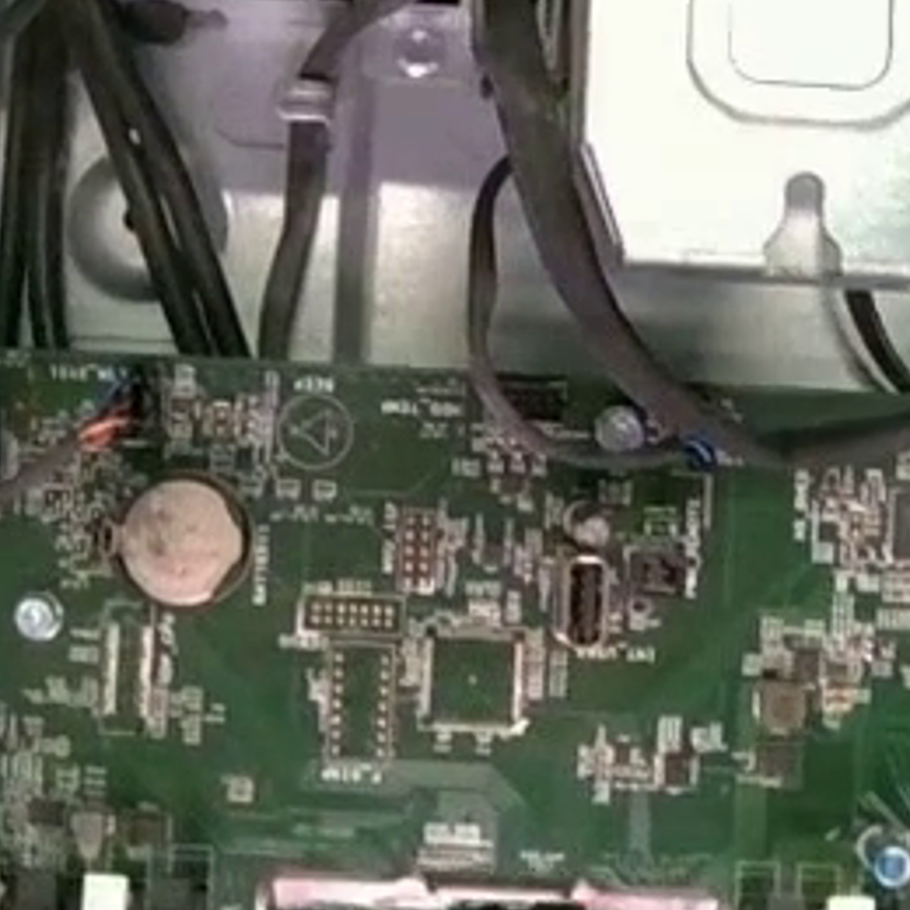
Input: Which side of the coin battery located at (183, 537) do I nudge, right or left, so it ends up farther from the middle of the image?
Output: Right.
Input: If the coin battery located at (183, 537) were pushed sideways toward the image's nearest edge, would it go left or right?
Output: Left.
